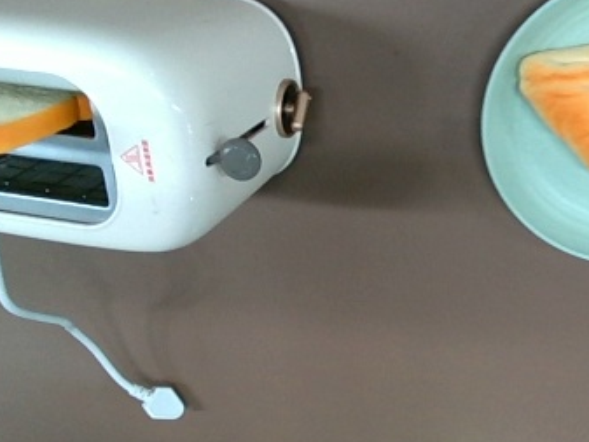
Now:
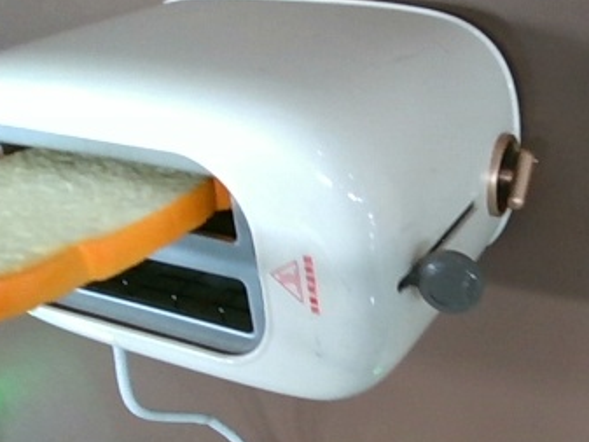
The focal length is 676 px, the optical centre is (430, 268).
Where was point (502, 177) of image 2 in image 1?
[286, 108]
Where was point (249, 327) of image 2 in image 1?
[105, 202]
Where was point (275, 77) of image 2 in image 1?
[118, 28]
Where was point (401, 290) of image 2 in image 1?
[208, 165]
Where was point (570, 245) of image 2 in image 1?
[347, 165]
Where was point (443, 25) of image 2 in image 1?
[241, 3]
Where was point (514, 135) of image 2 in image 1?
[295, 81]
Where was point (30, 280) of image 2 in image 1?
out of view
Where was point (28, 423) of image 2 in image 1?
out of view
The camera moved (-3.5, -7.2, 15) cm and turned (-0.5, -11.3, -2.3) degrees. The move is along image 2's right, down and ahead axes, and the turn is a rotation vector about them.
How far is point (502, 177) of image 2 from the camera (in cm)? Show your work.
Same point in image 1: (286, 108)
Lens distortion: small
With the camera's turn undone = (286, 108) rotated by (0.5, 11.3, 2.3) degrees = (428, 102)
Disparity in y = 102 − 177 = -75 px
Pixels from centre = 102 − 268 = -166 px
Depth = (focal length × move down − pixels from centre × move ahead) / disparity = (676 × (-7.2) − (-166) × 15) / (-75) = (-4867.2 − (-2490)) / (-75) = -2377.2 / (-75) = 31.7 cm
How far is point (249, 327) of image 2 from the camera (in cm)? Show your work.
Same point in image 1: (105, 202)
Lens distortion: small
With the camera's turn undone = (105, 202) rotated by (0.5, 11.3, 2.3) degrees = (259, 191)
Disparity in y = 191 − 327 = -136 px
Pixels from centre = 191 − 268 = -77 px
Depth = (focal length × move down − pixels from centre × move ahead) / disparity = (676 × (-7.2) − (-77) × 15) / (-136) = (-4867.2 − (-1155)) / (-136) = -3712.2 / (-136) = 27.3 cm
